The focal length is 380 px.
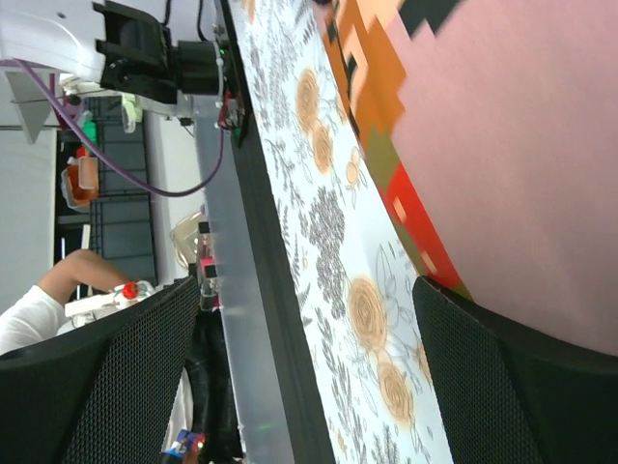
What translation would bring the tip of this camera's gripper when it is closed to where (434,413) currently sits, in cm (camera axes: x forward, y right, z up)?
(1.1, 5.5, -5.6)

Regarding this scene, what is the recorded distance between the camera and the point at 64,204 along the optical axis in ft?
8.414

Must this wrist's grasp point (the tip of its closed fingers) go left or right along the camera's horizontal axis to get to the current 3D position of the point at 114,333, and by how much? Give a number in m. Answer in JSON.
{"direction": "left", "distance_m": 0.044}

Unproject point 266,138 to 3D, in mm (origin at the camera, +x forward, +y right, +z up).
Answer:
(358, -41, 92)

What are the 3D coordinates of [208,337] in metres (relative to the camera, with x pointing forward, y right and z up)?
(1.071, -0.287, -0.287)

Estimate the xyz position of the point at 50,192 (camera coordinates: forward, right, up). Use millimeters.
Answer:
(2565, -1768, 297)

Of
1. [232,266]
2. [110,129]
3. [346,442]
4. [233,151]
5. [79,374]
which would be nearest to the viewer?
[79,374]

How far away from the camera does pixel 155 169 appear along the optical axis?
2.586m

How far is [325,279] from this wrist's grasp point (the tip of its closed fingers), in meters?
0.109

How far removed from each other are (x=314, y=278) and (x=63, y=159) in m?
3.049

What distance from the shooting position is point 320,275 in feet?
0.873

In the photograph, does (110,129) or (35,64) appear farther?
(110,129)

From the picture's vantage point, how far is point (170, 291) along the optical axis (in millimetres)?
124

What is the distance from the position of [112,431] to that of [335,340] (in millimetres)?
181

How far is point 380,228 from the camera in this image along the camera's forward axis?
0.186m

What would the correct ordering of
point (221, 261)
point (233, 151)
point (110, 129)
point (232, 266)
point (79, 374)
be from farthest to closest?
point (110, 129) > point (221, 261) > point (232, 266) > point (233, 151) > point (79, 374)

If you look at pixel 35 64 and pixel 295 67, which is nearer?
pixel 295 67

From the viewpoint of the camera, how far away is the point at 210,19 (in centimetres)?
62.7

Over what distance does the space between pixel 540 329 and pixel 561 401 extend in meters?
0.054

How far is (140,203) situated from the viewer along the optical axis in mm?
2424

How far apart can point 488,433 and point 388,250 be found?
102 millimetres

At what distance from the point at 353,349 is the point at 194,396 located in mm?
915

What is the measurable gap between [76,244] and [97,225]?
332 mm

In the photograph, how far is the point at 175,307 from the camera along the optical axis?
121mm

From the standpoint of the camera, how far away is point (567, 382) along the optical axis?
60 millimetres

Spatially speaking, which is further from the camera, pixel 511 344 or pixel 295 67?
pixel 295 67

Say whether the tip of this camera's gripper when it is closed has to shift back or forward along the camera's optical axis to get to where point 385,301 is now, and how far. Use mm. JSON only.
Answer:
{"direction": "forward", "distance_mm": 39}
